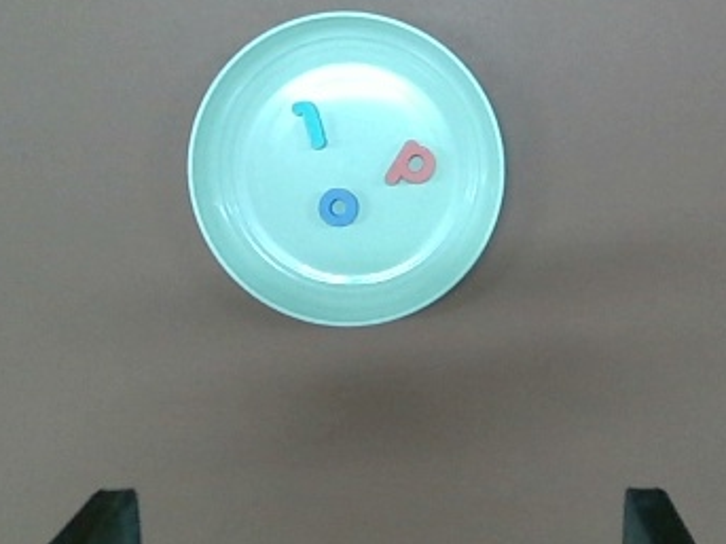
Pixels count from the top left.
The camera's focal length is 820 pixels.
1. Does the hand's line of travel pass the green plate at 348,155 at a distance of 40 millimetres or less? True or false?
False.
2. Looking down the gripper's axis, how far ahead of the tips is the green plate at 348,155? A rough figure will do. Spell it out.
Three hundred seventy-two millimetres.
